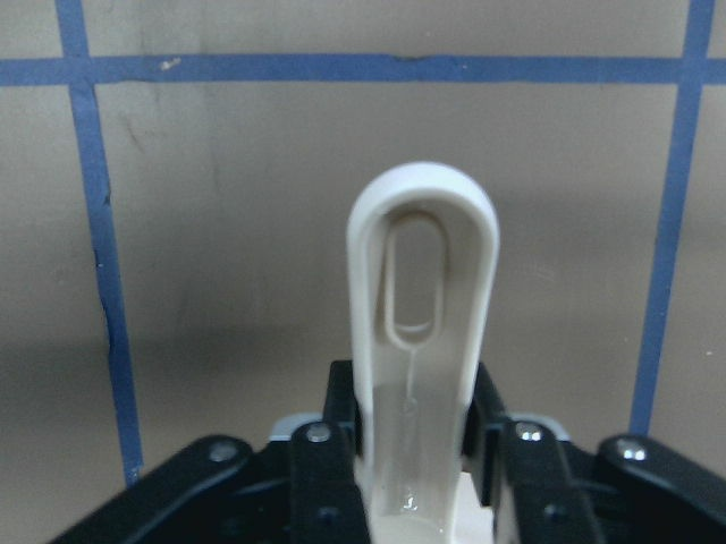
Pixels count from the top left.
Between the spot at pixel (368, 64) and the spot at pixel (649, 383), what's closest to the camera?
the spot at pixel (368, 64)
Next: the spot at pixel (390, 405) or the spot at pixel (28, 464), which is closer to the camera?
the spot at pixel (390, 405)
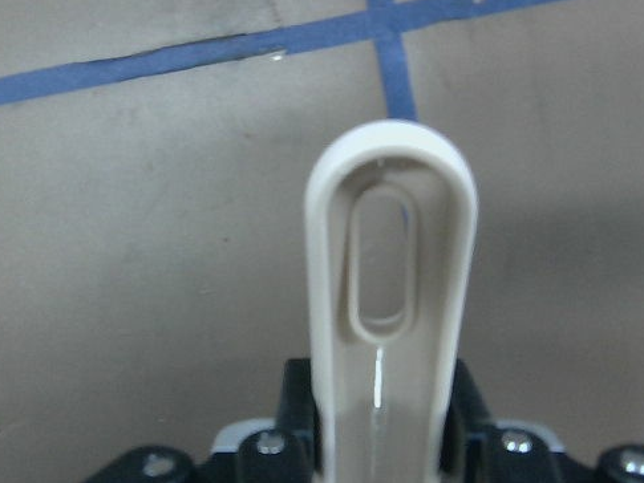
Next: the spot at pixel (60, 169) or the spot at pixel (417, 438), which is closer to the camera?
the spot at pixel (417, 438)
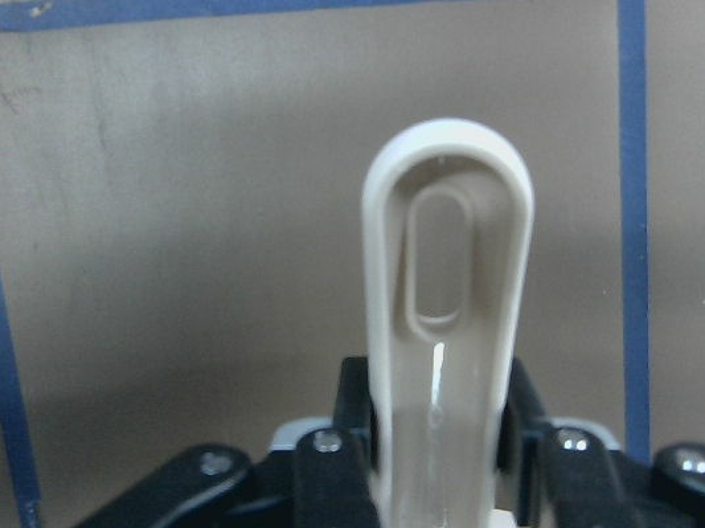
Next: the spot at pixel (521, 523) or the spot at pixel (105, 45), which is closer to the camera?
the spot at pixel (521, 523)
